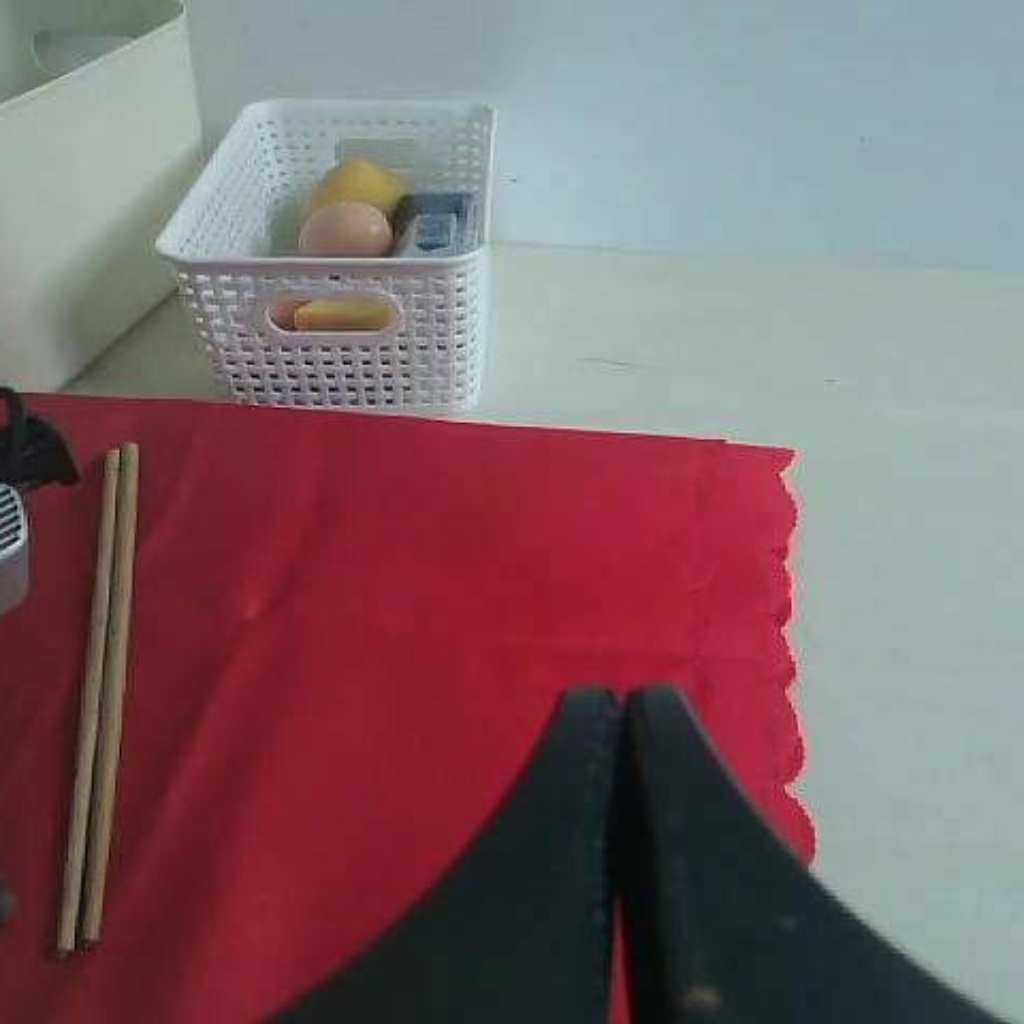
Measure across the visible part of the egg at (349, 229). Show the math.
Physical size ≈ 5.0 cm
Edge pixels: (301, 229), (391, 229)
Apparent size = 391 − 301 = 90 px
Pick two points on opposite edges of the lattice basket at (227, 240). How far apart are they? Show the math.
Physical size ≈ 14.5 cm
Edge pixels: (158, 248), (487, 259)
Apparent size = √((487 − 158)² + (259 − 248)²) = 329 px
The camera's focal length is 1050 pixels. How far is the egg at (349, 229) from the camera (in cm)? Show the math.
Depth = focal length × physical size ÷ apparent size = 1050 × 5.0 ÷ 90 = 58.3 cm
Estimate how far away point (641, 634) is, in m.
0.404
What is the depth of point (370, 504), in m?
0.456
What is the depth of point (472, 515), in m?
0.452
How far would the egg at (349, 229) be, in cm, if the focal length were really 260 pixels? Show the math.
Depth = focal length × physical size ÷ apparent size = 260 × 5.0 ÷ 90 = 14.4 cm
